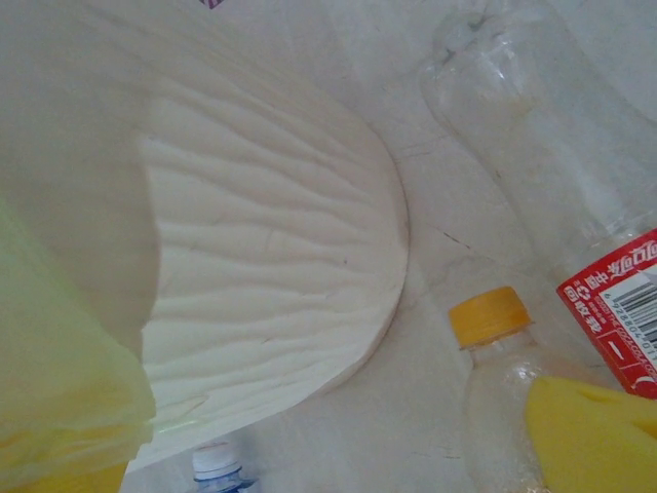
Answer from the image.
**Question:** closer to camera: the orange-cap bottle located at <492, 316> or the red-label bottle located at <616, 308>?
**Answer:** red-label bottle

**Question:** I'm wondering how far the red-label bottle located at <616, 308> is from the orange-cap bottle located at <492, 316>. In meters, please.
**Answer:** 0.045

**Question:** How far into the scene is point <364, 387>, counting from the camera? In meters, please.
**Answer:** 0.245

